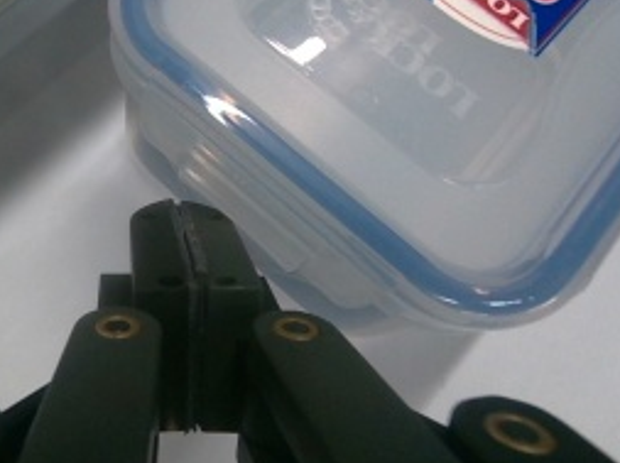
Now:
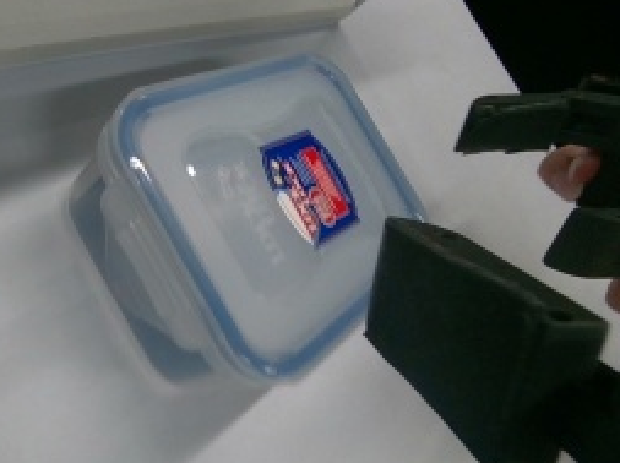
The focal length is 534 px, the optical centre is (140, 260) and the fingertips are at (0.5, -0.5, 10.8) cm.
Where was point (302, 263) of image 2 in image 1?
[516, 91]
